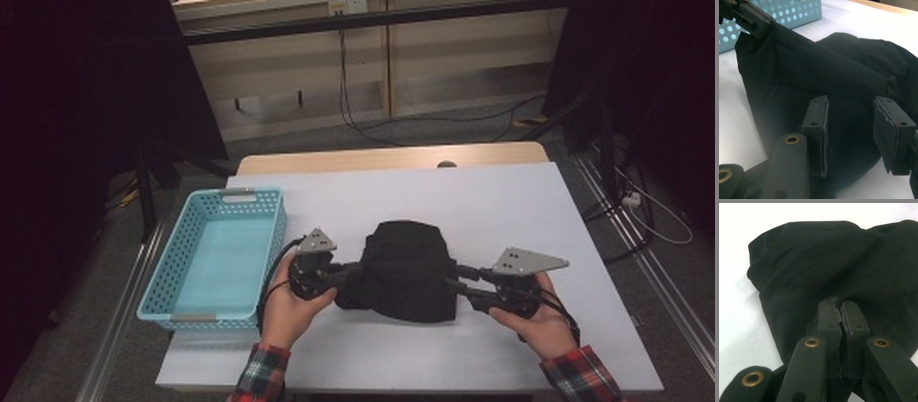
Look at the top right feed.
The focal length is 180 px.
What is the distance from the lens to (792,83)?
0.194 m

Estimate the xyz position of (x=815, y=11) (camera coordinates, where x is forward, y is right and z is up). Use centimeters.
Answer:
(42.2, -0.6, 20.7)

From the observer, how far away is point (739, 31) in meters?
0.358

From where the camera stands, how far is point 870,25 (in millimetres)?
381

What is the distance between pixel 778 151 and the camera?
6.4 cm

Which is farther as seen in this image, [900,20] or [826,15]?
[826,15]

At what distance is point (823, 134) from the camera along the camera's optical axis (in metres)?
0.073

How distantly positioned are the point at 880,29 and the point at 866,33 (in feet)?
0.113

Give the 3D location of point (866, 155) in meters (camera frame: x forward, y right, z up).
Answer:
(0.143, 0.039, -0.045)

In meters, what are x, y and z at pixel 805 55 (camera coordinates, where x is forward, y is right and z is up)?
(0.197, -0.013, 0.047)

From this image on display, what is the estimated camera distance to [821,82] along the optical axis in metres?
0.180

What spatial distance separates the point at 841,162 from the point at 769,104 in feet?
0.311

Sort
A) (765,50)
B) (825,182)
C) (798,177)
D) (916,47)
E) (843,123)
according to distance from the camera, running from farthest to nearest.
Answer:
(916,47), (765,50), (843,123), (825,182), (798,177)

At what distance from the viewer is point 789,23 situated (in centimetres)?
40.4

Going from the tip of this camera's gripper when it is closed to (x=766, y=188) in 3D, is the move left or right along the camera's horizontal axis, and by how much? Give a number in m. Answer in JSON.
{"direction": "left", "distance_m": 0.033}

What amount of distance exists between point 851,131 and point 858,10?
0.405 metres

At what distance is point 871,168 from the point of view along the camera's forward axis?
0.517ft

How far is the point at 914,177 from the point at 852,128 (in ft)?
0.300

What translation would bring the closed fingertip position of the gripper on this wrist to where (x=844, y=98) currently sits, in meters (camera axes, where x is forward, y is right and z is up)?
(0.063, 0.007, 0.008)

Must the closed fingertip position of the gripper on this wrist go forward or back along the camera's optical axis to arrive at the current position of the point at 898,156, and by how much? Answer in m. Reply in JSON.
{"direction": "back", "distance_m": 0.040}

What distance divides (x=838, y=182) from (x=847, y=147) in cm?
2.8

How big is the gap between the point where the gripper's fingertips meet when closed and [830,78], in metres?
0.073

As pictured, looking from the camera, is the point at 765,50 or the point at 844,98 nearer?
the point at 844,98

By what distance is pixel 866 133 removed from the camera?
0.503 ft

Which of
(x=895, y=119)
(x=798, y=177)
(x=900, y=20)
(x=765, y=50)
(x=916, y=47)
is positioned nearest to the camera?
(x=798, y=177)

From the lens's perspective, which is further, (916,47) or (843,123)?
(916,47)

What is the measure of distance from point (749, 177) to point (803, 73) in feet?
0.472
